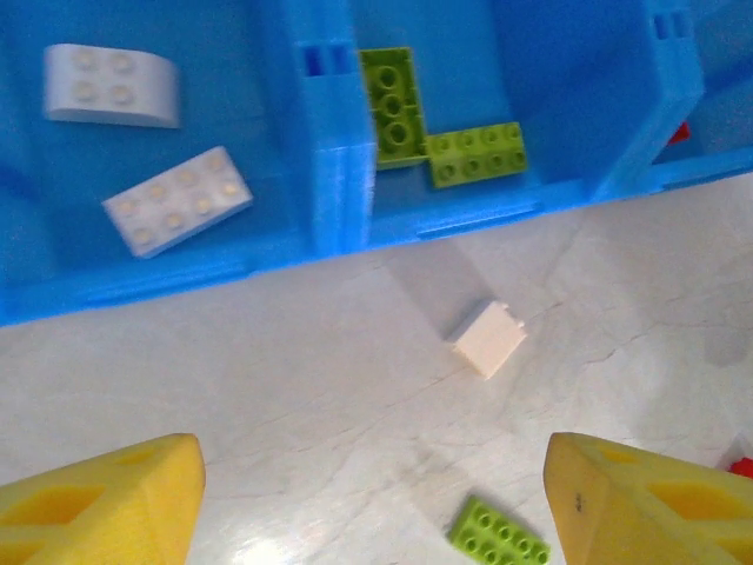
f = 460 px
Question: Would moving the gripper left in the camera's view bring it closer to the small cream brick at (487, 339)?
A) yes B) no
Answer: B)

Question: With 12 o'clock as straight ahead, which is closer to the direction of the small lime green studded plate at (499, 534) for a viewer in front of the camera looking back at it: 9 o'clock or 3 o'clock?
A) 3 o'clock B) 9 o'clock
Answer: B)

